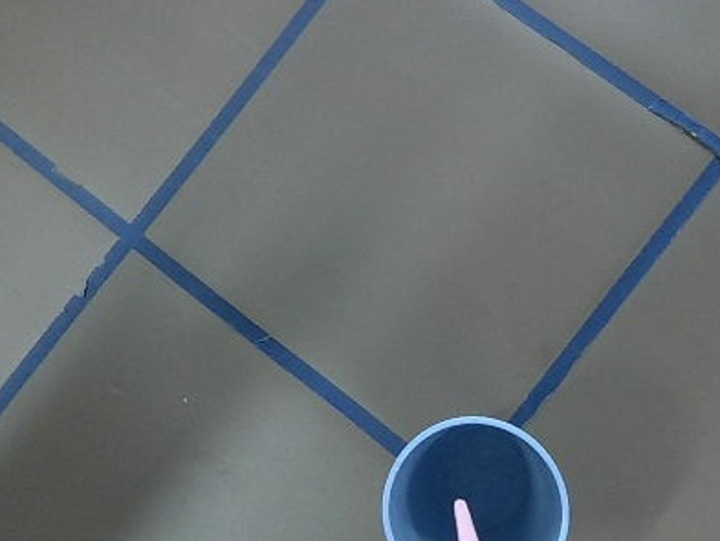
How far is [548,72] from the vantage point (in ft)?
1.58

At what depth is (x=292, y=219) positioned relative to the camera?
496 millimetres

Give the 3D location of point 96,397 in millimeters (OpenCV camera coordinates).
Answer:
(-151, 73, 502)

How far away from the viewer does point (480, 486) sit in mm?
445

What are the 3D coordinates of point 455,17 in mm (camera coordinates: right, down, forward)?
(55, -146, 495)

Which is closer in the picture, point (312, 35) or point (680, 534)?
point (680, 534)

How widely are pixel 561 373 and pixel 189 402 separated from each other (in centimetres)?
21.0

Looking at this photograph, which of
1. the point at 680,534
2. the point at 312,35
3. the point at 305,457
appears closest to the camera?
the point at 680,534

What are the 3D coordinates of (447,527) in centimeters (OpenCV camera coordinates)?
(4.6, 13.5, 44.1)

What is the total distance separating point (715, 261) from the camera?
1.476 ft

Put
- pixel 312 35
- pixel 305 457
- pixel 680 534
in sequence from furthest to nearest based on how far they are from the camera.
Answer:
pixel 312 35 > pixel 305 457 > pixel 680 534

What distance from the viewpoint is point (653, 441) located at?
44.3cm

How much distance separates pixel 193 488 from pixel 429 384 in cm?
14.5

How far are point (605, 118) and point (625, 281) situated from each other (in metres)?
0.09

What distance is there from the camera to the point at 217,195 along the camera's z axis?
50.6 centimetres

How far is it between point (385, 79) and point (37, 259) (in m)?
0.23

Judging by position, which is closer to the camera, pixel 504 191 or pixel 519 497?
pixel 519 497

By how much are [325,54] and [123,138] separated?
0.423ft

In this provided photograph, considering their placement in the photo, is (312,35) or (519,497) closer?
(519,497)

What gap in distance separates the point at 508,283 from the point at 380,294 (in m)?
0.07

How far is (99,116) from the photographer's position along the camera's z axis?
0.53 m

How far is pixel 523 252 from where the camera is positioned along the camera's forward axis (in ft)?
1.54

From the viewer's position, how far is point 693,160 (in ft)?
1.51
